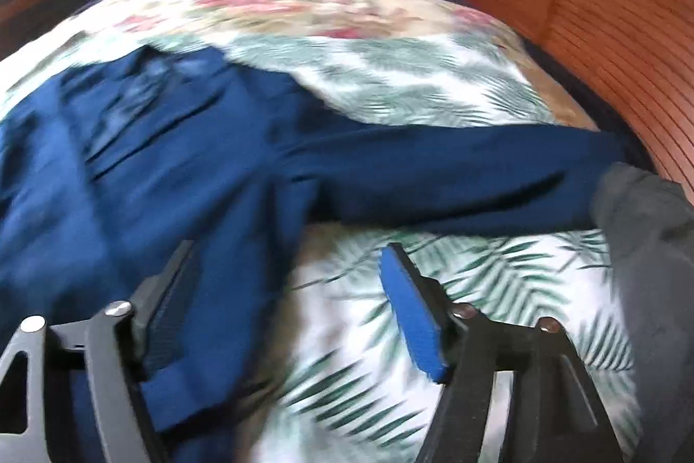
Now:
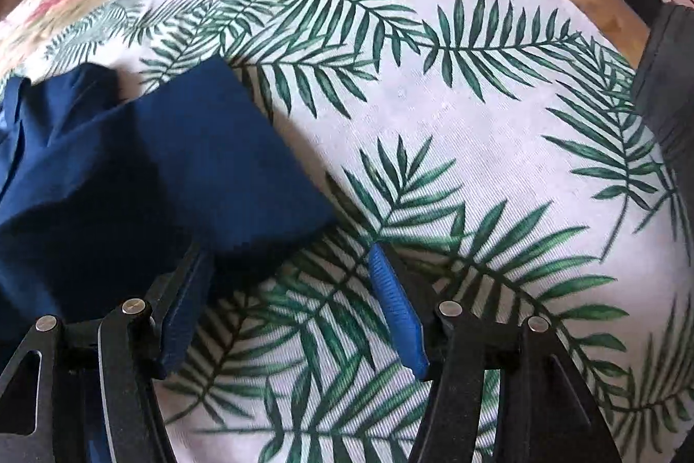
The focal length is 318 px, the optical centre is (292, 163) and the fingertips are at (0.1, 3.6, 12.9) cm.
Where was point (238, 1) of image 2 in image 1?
[402, 94]
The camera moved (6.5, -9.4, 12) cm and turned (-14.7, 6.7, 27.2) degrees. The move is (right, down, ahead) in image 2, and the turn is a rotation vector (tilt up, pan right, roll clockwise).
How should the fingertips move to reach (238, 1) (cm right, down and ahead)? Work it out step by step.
Match in image 1: (402, 94)
Lens distortion: too large to triangulate
Depth ≈ 23.1 cm
Right of the camera ≈ -4.3 cm
Down from the camera ≈ -13.1 cm
From the fingertips = (right, down, depth) - fingertips = (-4.3, -13.1, 23.1) - (0.1, 3.6, 12.9) = (-4.4, -16.7, 10.2) cm
If I closed now, would that point be between the fingertips? no
